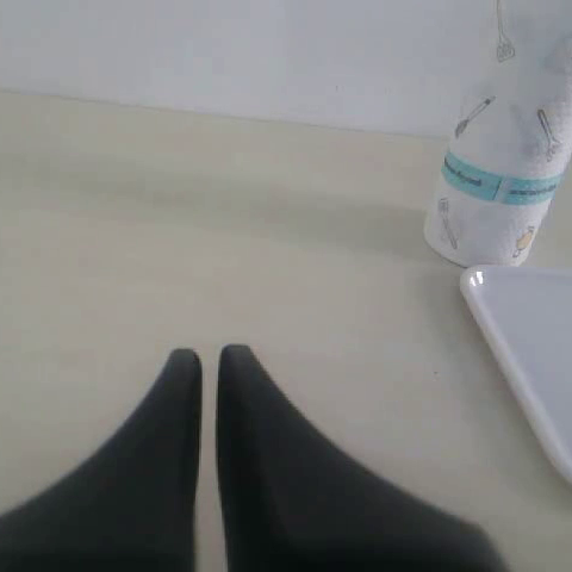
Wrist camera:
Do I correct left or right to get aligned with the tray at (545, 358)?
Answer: right
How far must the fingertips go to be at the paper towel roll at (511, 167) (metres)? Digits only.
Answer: 0.359
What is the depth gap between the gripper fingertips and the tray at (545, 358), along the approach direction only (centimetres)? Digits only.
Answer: 21.1
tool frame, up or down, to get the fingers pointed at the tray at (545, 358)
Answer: down
